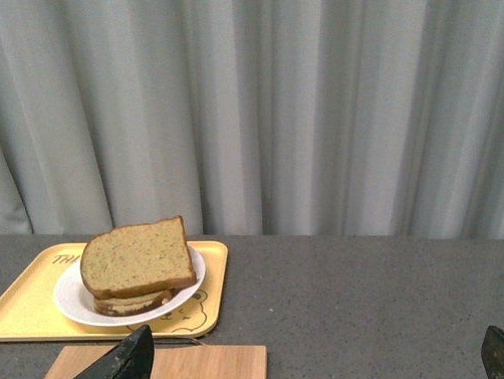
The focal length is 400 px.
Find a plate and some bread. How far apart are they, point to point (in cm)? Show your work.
Plate: pixel (73, 301), depth ≈ 51.8 cm
Bread: pixel (134, 260), depth ≈ 51.3 cm
Difference in the image plane ≈ 9.7 cm
Depth difference = 51.8 - 51.3 = 0.5 cm
Straight-line distance = sqrt(difference in the image plane^2 + depth difference^2) = sqrt(9.7^2 + 0.5^2) = 9.7 cm
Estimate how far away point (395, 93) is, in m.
0.616
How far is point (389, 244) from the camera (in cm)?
70.6
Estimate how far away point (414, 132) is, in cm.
65.7
